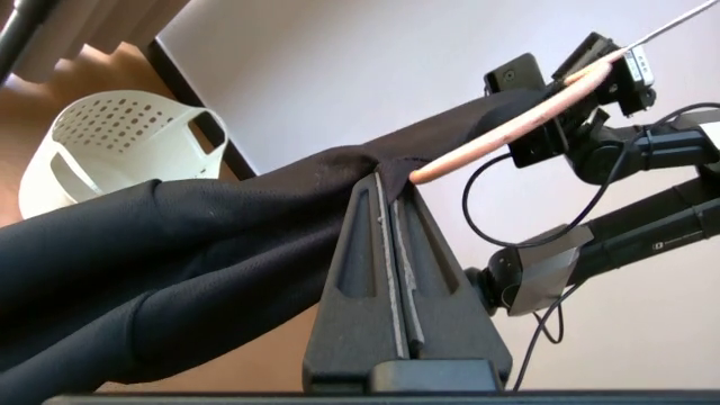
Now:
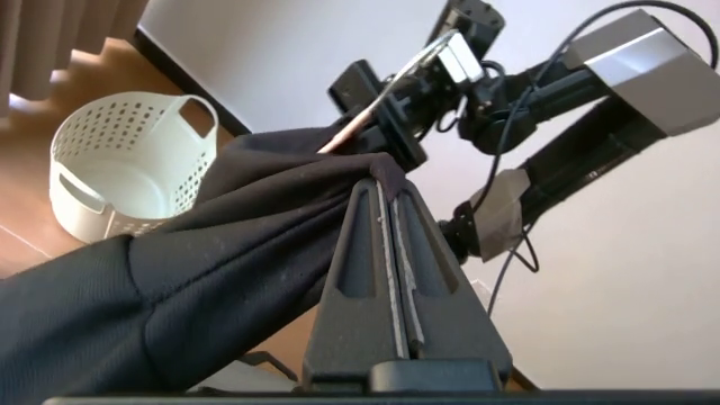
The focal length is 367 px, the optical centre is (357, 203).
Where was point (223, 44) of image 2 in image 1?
[240, 71]
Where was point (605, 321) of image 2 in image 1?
out of view
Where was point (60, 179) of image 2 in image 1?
[52, 160]
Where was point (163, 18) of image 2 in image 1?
[184, 36]
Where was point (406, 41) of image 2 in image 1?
[422, 100]
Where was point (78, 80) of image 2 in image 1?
[81, 74]
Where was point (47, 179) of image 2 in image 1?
[25, 163]
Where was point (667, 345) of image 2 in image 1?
out of view
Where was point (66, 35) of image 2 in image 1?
[89, 27]
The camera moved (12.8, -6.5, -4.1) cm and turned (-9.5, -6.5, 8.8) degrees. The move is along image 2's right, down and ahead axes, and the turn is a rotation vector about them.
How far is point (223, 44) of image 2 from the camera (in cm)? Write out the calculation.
In image 1: (240, 71)
Lens distortion: small
Without the rotation = (240, 71) rotated by (9.5, 6.5, -8.8) degrees = (254, 21)
Shift in x = 254 - 223 = 31 px
Pixels from centre = 254 - 357 = -103 px
Depth = (focal length * move right - pixels from centre * move ahead) / shift = (367 * 12.8 - (-103) * (-4.1)) / 31 = (4697.6 - 422.3) / 31 = 4275.3 / 31 = 137.9 cm
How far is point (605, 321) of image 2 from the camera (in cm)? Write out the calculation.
In image 1: out of view, so can't triangulate
Depth by eye: about 167.4 cm
